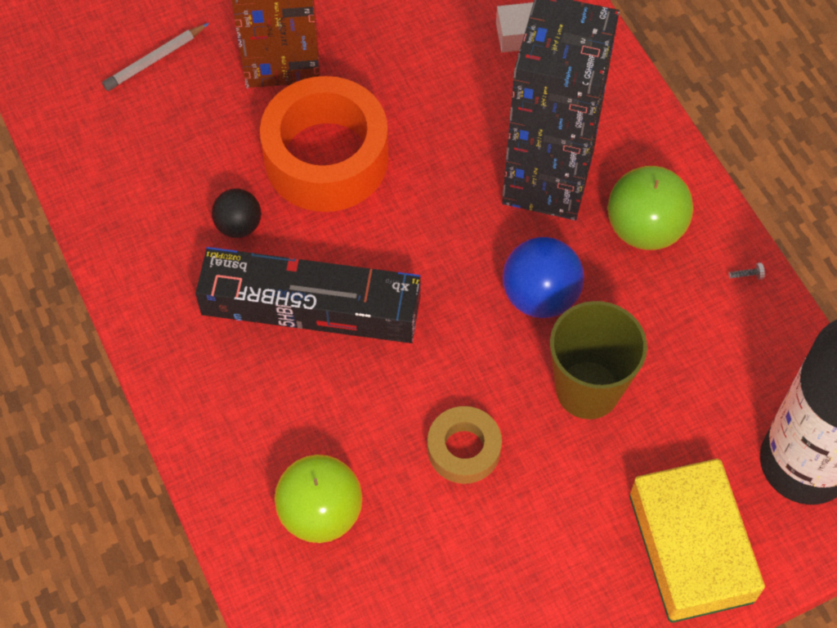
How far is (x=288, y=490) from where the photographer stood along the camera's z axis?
3.897ft

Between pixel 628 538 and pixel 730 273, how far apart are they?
0.835 ft

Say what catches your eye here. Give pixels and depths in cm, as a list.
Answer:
- ball (543,277): 126.4 cm

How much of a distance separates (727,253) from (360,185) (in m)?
0.32

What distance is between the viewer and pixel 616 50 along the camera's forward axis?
1446 mm

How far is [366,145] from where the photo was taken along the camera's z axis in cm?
134.1

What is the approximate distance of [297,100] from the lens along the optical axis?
1.36 meters

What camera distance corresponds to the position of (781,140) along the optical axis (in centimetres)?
222.9

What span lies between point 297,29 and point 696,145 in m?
0.37

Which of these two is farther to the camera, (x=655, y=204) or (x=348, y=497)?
(x=655, y=204)

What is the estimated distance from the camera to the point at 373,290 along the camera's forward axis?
1284 mm

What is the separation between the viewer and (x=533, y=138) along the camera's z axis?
49.87 inches

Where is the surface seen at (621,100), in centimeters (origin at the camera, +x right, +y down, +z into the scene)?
(18.6, -19.5, 142.0)

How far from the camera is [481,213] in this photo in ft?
4.48

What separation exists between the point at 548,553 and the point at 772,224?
1.07m

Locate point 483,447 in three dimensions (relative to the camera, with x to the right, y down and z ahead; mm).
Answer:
(52, 107, 1245)
